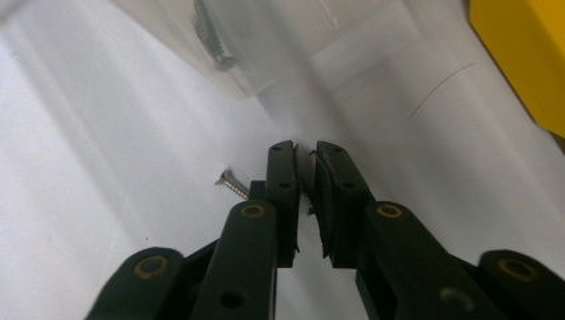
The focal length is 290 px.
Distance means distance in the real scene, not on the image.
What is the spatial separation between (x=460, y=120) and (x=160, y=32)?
0.391ft

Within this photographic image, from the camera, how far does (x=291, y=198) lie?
0.236 feet

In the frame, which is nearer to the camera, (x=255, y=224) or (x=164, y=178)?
(x=255, y=224)

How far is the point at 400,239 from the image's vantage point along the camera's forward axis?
0.06 m

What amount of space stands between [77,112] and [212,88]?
52 millimetres

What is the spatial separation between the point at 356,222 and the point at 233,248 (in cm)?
3.4

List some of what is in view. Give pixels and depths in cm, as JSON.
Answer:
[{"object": "screw", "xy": [233, 182], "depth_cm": 10.9}]

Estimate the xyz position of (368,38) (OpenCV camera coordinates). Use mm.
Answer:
(33, -46, 110)

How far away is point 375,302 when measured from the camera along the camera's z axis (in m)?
0.07

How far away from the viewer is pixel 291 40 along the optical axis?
0.360 ft

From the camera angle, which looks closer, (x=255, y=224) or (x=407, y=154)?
(x=255, y=224)

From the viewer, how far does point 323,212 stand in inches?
3.27

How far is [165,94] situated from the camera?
11.0cm

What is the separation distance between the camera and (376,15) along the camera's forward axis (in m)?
0.11

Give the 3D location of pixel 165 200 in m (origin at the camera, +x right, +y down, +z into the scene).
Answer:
(-0.044, 0.016, 0.110)

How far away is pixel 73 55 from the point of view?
0.11 metres
